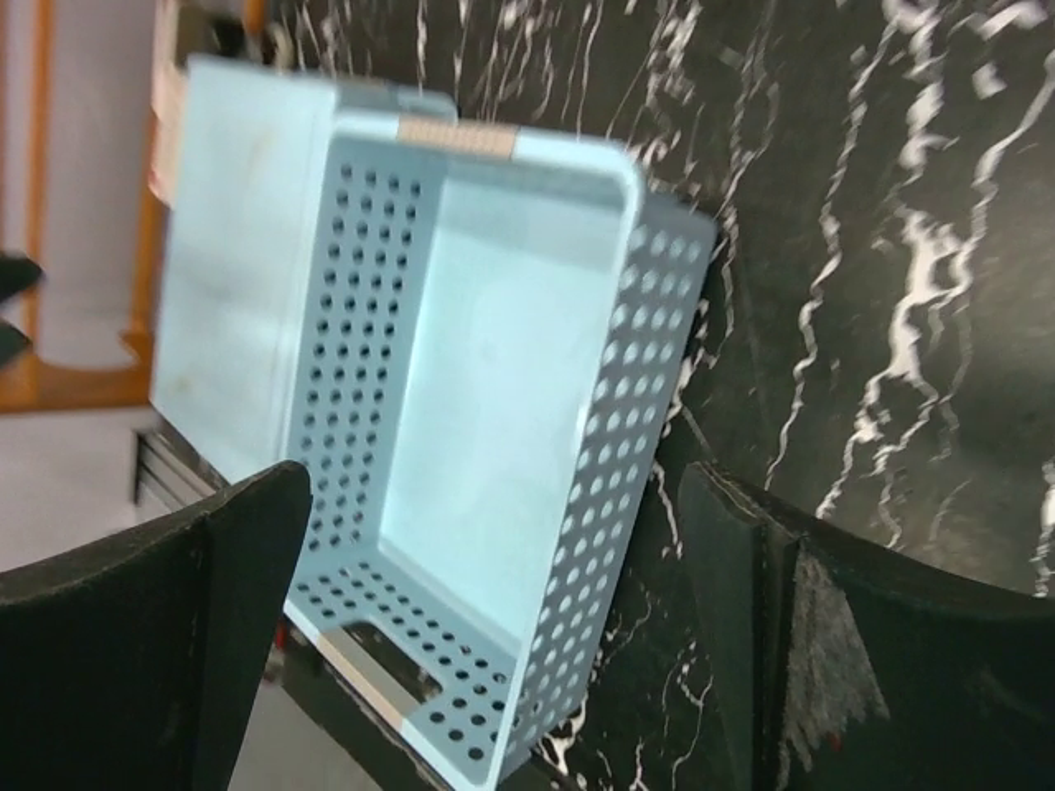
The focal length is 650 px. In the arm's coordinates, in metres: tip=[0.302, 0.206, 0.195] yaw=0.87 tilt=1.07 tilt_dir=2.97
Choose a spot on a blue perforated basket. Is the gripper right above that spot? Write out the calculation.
Blue perforated basket: at (635, 412)
Going straight down, the gripper lands at: (778, 435)
Error right in the picture: about -0.046 m
Error up in the picture: about 0.010 m
Picture right, in the arm's axes = (cos(yaw), sin(yaw)) = (cos(0.87), sin(0.87)) = (0.645, 0.764)
Picture up, in the arm's axes = (-sin(yaw), cos(yaw)) = (-0.764, 0.645)
Move = error right * picture right + error up * picture up = -0.046 * (0.645, 0.764) + 0.010 * (-0.764, 0.645) = (-0.037, -0.029) m
Goal = tip + move = (0.302, 0.206) + (-0.037, -0.029) = (0.265, 0.177) m
Distance to move = sqrt((-0.037)^2 + (-0.029)^2) = 0.047 m
Lined up (within 0.02 m)? 0.047 >= 0.02, so no
